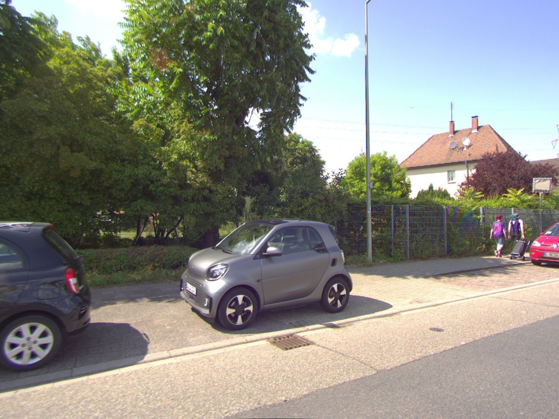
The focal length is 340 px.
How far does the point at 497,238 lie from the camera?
1353cm

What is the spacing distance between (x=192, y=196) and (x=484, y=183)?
2666cm

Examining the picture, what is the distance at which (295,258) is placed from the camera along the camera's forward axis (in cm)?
546

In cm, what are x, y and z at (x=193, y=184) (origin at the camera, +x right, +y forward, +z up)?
(-224, 895, 61)

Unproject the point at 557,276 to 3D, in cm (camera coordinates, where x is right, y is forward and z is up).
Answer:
(746, 925, -174)

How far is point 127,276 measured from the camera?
26.4ft

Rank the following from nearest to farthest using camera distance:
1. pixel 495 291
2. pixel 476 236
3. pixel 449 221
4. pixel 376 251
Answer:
pixel 495 291, pixel 376 251, pixel 449 221, pixel 476 236

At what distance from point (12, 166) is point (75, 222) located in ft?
6.42

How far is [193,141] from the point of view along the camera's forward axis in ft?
30.6

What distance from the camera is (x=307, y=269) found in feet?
18.3

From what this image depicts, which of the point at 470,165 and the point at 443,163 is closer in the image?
the point at 470,165

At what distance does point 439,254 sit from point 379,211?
2.84m

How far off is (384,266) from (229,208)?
505cm

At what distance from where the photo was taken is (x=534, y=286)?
26.5ft

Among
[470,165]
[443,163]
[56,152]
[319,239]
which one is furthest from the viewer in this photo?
[443,163]

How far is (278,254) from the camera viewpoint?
531 centimetres

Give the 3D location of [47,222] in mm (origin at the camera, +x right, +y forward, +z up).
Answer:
(-5893, 8715, -308)

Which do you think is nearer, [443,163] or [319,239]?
[319,239]

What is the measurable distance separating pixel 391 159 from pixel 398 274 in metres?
26.8

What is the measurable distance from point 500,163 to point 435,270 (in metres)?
22.7

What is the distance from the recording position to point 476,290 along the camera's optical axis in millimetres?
7644

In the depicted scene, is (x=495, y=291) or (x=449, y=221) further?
(x=449, y=221)

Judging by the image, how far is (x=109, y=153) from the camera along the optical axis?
9.78 metres
